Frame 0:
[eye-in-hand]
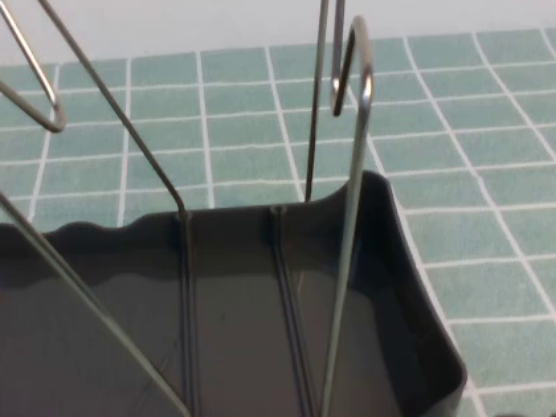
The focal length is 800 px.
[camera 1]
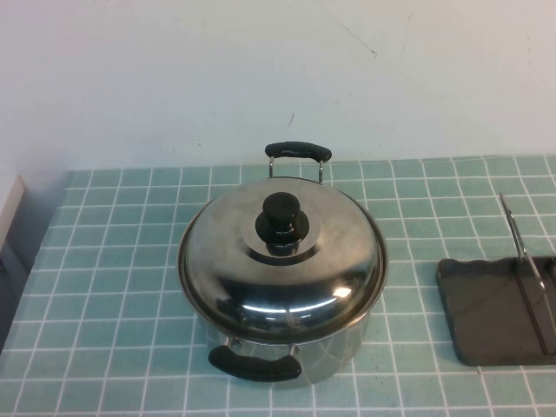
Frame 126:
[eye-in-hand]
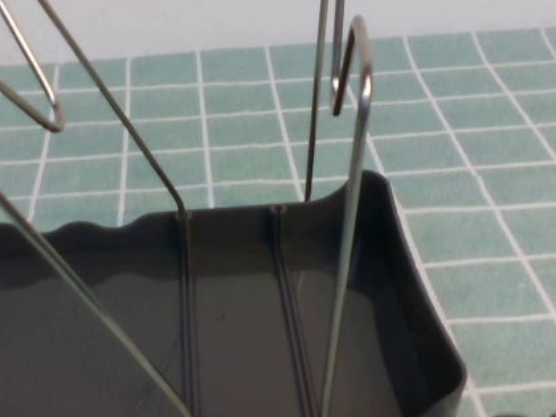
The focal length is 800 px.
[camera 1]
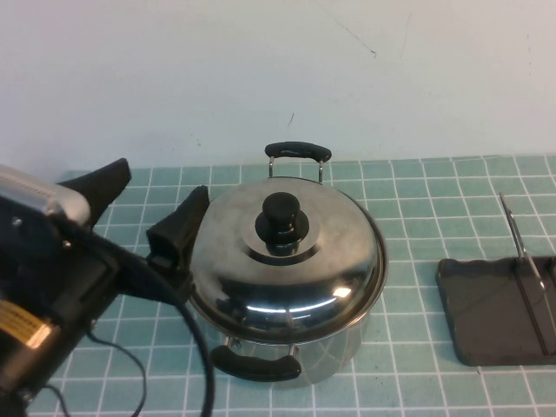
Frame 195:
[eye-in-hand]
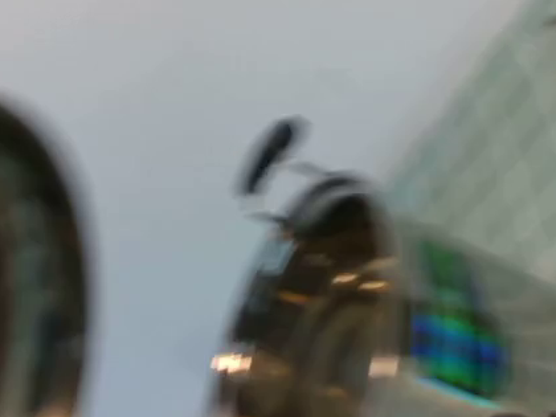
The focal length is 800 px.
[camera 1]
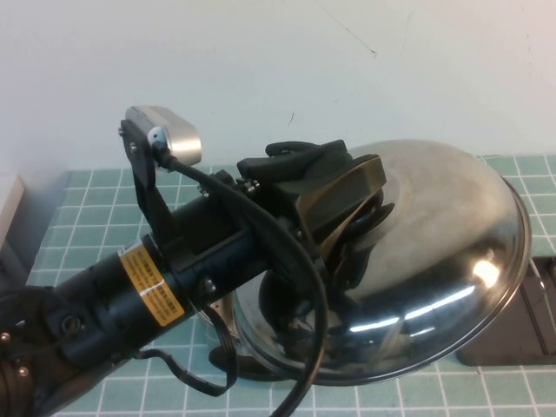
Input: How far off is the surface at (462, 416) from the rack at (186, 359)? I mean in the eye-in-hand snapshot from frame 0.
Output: 12.2 cm
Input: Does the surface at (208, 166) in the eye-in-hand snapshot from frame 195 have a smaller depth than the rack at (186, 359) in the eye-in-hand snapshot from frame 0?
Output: no
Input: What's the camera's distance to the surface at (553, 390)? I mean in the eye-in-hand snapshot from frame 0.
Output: 36.0 cm
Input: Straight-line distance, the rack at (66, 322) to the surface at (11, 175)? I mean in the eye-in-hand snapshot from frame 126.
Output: 13.9 cm
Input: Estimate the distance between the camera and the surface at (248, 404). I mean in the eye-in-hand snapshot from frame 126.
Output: 33.8 cm
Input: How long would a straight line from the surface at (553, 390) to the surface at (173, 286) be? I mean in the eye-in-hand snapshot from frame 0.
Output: 18.1 cm
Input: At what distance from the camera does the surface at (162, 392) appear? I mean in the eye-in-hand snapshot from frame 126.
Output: 34.0 cm
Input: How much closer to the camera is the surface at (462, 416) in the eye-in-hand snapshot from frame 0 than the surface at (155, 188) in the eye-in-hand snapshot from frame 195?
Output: 36.9 cm
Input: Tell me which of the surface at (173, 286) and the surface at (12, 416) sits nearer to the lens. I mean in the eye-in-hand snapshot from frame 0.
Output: the surface at (12, 416)
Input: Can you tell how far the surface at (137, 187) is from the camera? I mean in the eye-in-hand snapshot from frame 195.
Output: 71.1 cm
